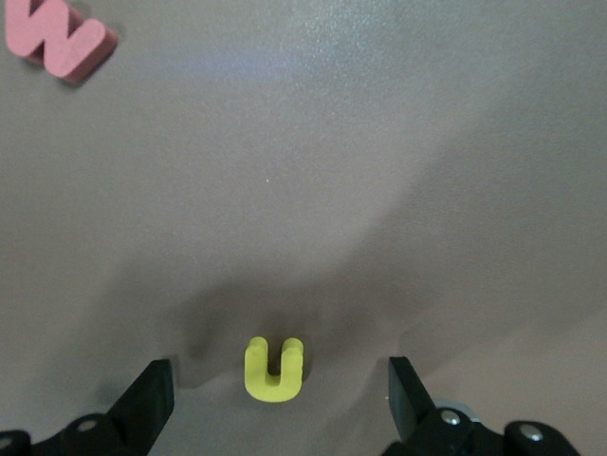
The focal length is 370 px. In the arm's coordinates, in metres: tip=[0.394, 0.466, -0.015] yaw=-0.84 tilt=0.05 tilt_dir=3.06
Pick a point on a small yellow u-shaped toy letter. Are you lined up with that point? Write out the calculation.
Small yellow u-shaped toy letter: pixel (268, 389)
Spot straight below the gripper: (281, 363)
Gap right in the picture ≈ -0.004 m
Gap up in the picture ≈ -0.002 m
Picture right, in the arm's axes = (cos(yaw), sin(yaw)) = (cos(-0.84), sin(-0.84)) = (0.667, -0.745)
Picture up, in the arm's axes = (-sin(yaw), cos(yaw)) = (0.745, 0.667)
Move = gap right × picture right + gap up × picture up = -0.004 × (0.667, -0.745) + (-0.002) × (0.745, 0.667) = (-0.004, 0.002) m
Target = tip + move = (0.394, 0.466) + (-0.004, 0.002) = (0.390, 0.468) m
Distance to move = √((-0.004)² + 0.002²) = 0.004 m
Lined up (within 0.02 m)? 0.004 < 0.02, so yes
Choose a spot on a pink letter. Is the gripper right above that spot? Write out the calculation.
Pink letter: pixel (47, 33)
Spot straight below the gripper: (281, 363)
Gap right in the picture ≈ -0.077 m
Gap up in the picture ≈ 0.133 m
Picture right, in the arm's axes = (cos(yaw), sin(yaw)) = (cos(-0.84), sin(-0.84)) = (0.667, -0.745)
Picture up, in the arm's axes = (-sin(yaw), cos(yaw)) = (0.745, 0.667)
Move = gap right × picture right + gap up × picture up = -0.077 × (0.667, -0.745) + 0.133 × (0.745, 0.667) = (0.048, 0.146) m
Target = tip + move = (0.394, 0.466) + (0.048, 0.146) = (0.442, 0.612) m
Distance to move = √(0.048² + 0.146²) = 0.154 m
Lined up (within 0.02 m)? 0.154 ≥ 0.02, so no
